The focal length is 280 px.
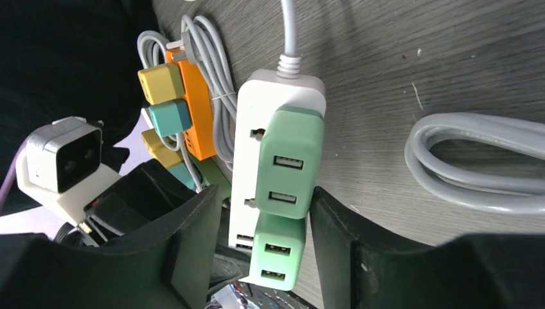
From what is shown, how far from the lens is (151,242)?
0.074 meters

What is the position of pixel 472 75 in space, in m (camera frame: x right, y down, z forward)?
(0.102, -0.041, 0.138)

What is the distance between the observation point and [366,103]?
0.633 ft

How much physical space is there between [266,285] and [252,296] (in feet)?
1.565

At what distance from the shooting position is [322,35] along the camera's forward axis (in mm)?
199

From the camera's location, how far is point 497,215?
154 mm

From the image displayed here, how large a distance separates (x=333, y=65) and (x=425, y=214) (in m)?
0.122

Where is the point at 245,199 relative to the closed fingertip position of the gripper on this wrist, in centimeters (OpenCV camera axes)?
(-1.3, 0.9, 3.2)

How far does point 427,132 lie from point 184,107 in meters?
0.305

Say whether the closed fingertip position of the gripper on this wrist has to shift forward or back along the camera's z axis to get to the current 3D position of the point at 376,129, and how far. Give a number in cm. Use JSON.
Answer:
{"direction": "forward", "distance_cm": 4.4}

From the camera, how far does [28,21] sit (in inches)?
11.79

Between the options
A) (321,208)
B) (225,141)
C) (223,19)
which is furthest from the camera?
(225,141)

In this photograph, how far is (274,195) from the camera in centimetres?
13.5

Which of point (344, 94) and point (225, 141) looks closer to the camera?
point (344, 94)

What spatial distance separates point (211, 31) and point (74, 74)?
19.8 centimetres

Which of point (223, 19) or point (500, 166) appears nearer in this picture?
point (500, 166)

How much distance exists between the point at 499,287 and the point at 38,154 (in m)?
0.235

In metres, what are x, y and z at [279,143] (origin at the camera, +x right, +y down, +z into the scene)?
(0.005, -0.006, 0.121)

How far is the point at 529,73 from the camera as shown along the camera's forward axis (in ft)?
0.398

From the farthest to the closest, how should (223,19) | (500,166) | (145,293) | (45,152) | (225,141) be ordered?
(225,141), (223,19), (45,152), (500,166), (145,293)

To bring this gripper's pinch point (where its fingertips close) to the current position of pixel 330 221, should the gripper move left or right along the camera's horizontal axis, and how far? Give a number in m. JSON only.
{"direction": "right", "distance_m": 0.025}

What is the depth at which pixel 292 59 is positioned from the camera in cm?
13.4

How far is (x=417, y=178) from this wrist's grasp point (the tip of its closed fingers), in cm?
8.9

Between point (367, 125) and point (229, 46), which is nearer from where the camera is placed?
point (367, 125)

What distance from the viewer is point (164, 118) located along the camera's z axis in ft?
1.186

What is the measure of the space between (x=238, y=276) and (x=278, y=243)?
8.2 cm

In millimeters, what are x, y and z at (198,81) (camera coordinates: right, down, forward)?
(-93, -100, 365)
